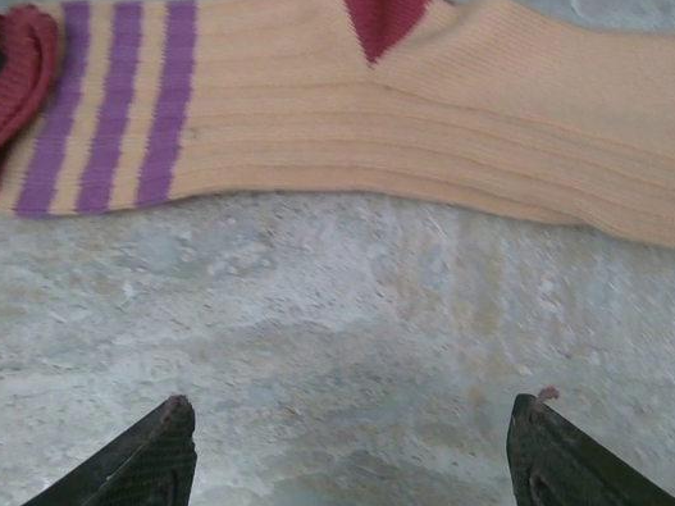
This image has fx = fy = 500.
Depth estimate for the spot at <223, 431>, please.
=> approximately 5.8 inches
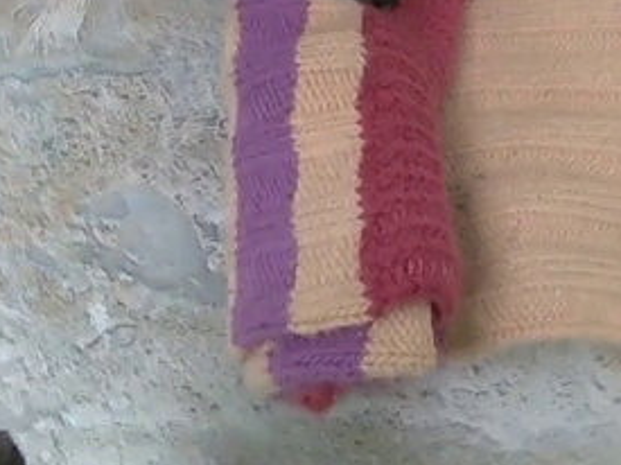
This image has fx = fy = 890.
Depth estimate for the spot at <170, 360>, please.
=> approximately 5.8 inches
